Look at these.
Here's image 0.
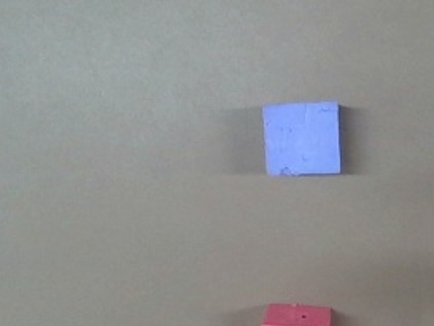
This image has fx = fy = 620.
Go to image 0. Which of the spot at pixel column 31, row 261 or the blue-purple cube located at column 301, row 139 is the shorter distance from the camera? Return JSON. {"answer": "blue-purple cube located at column 301, row 139"}
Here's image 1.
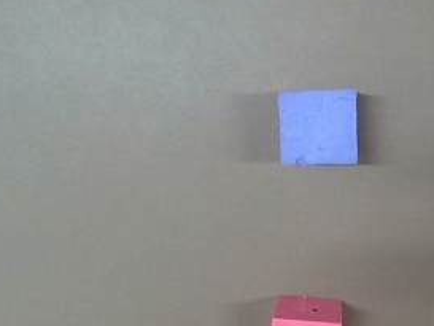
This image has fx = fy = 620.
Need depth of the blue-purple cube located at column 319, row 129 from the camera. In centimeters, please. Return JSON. {"answer_cm": 48.8}
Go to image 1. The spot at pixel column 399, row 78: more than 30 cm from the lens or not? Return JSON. {"answer": true}
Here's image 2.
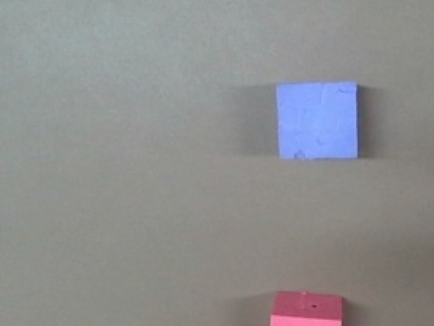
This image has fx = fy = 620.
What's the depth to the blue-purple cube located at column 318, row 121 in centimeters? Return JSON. {"answer_cm": 47.7}
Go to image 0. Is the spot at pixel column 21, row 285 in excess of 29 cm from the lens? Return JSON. {"answer": true}
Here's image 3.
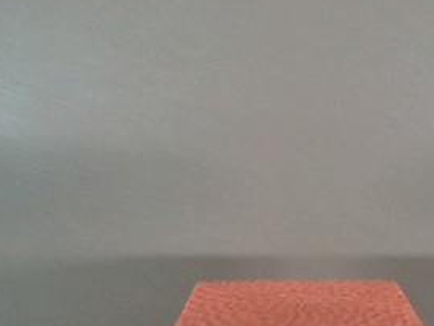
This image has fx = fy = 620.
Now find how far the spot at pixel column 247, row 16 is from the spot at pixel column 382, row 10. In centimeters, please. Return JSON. {"answer_cm": 5.5}
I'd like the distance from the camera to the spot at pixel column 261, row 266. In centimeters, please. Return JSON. {"answer_cm": 26.3}
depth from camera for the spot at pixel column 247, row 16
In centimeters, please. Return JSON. {"answer_cm": 26.0}
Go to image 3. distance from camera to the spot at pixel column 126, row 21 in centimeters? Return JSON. {"answer_cm": 26.8}
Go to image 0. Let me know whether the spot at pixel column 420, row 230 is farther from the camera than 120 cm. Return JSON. {"answer": false}
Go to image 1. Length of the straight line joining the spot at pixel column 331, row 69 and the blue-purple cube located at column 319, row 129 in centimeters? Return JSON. {"answer_cm": 7.9}
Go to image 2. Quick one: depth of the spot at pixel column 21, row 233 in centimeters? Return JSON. {"answer_cm": 59.9}
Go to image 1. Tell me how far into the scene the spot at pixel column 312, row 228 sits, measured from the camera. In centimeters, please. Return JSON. {"answer_cm": 55.9}
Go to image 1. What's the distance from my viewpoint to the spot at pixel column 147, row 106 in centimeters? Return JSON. {"answer_cm": 57.4}
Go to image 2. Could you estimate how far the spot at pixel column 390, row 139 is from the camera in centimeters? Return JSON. {"answer_cm": 52.7}
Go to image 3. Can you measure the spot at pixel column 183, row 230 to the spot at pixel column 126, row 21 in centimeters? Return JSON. {"answer_cm": 8.8}
